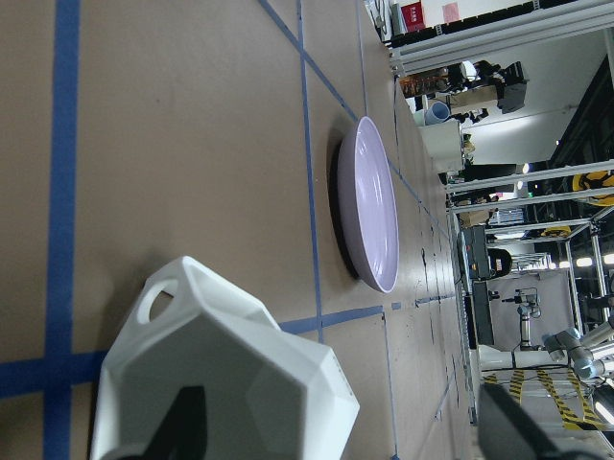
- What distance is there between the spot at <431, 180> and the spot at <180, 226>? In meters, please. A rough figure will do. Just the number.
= 1.29
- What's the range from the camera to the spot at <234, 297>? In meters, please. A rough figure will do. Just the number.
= 0.22
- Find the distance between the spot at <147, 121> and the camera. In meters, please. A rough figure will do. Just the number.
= 0.20
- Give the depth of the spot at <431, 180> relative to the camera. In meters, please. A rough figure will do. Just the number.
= 1.41
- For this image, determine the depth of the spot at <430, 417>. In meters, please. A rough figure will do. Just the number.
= 0.84
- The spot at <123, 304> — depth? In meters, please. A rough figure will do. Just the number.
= 0.17
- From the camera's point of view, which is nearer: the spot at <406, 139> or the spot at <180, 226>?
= spot at <180, 226>
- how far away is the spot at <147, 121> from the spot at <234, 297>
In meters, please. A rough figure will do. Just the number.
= 0.09
